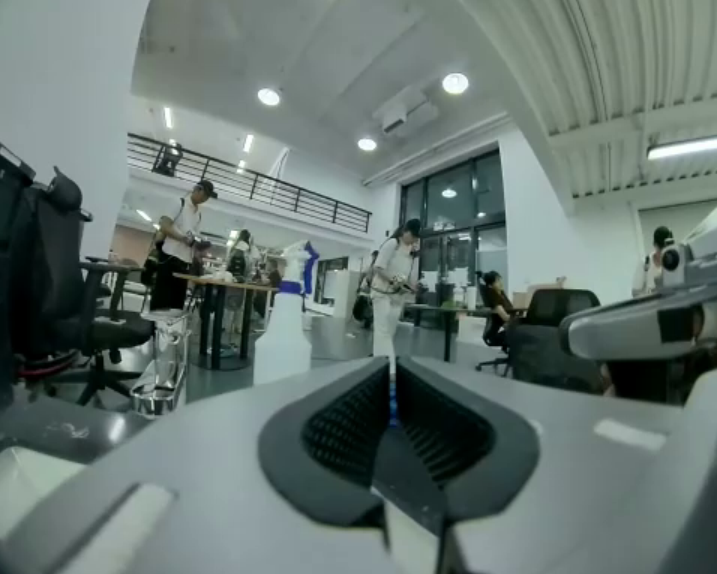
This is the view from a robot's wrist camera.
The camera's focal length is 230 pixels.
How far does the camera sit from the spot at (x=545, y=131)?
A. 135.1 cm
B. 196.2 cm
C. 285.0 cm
A.

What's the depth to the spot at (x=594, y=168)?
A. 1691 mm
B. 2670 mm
A.

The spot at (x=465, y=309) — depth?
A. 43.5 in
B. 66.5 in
B.

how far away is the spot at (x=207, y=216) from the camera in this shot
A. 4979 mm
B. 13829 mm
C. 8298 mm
A.

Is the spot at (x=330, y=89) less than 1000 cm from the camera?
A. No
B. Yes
B.

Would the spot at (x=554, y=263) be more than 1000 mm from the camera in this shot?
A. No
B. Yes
B.

